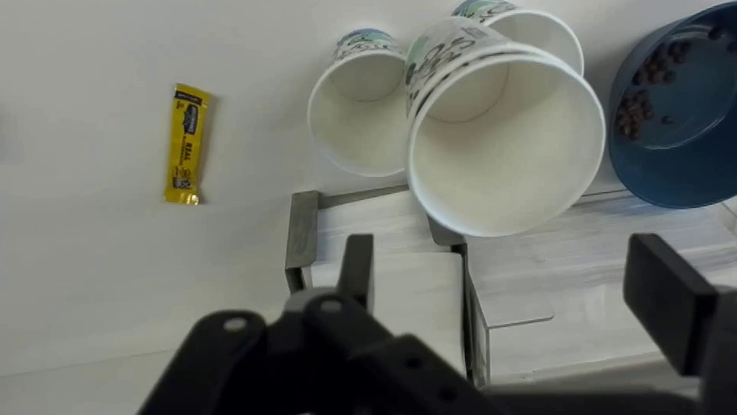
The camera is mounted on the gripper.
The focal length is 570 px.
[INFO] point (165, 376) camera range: 10 centimeters
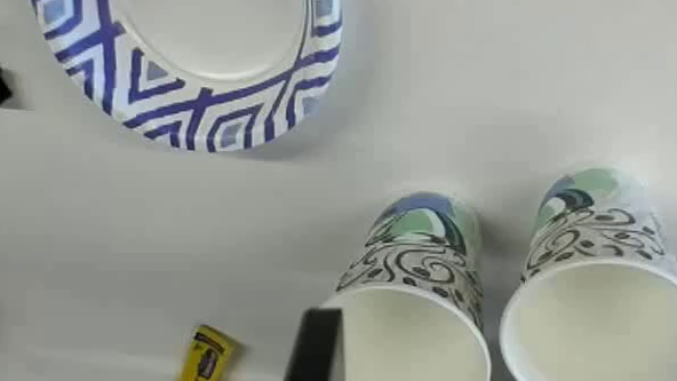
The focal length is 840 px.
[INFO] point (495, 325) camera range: 50 centimeters
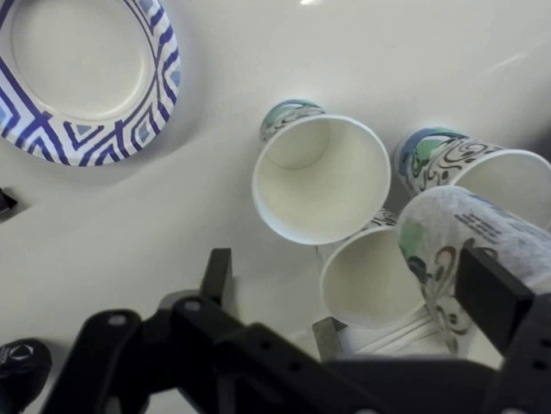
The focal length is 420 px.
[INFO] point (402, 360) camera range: 10 centimeters
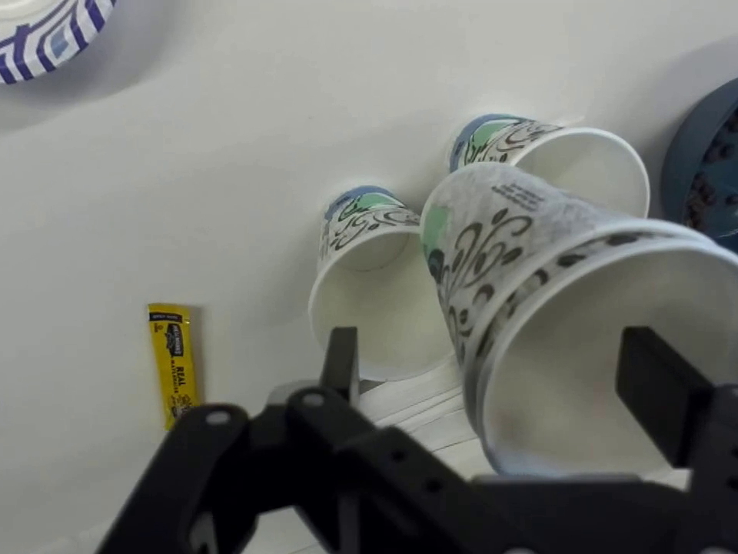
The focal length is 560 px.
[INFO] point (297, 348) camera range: 41 centimeters
